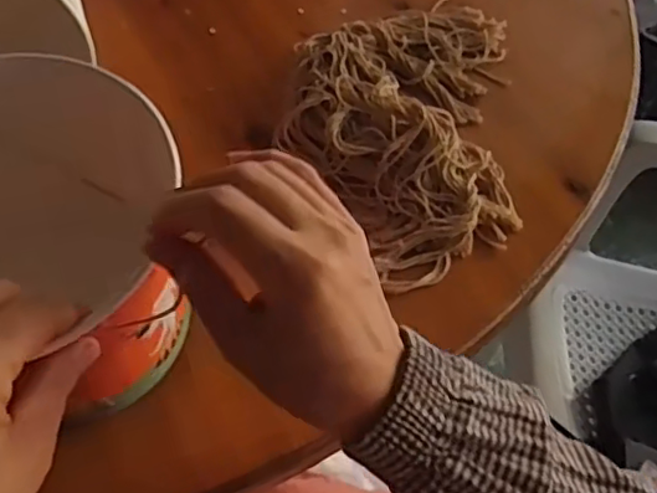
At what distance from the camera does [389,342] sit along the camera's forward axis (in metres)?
0.292

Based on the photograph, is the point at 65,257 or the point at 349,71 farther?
the point at 349,71

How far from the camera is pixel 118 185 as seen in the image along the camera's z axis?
0.387 metres

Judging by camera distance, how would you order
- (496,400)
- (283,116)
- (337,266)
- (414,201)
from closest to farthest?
(337,266) → (496,400) → (414,201) → (283,116)

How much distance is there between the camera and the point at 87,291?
0.376 meters

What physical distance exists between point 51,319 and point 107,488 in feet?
0.488

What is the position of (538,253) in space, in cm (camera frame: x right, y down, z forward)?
(14.7, 0.4, 49.2)

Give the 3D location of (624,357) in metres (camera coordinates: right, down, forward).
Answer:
(0.360, 0.133, 0.857)

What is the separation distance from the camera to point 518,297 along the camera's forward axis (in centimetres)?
47.6

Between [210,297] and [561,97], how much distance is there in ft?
1.435

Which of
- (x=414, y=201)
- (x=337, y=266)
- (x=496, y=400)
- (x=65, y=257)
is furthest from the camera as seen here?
(x=414, y=201)

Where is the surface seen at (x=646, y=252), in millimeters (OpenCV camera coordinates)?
(689, 11, 1516)

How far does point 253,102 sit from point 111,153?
0.211 m

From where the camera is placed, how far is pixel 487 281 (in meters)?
0.479

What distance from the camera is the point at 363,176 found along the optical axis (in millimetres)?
527

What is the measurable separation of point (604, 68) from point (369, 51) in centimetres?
22.0

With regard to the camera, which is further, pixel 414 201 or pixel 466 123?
pixel 466 123

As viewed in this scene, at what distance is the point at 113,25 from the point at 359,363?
0.461m

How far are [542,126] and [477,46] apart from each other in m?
0.098

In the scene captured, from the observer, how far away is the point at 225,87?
0.588 m

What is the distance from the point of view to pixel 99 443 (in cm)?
38.3

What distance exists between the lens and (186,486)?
385 mm

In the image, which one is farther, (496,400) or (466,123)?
(466,123)
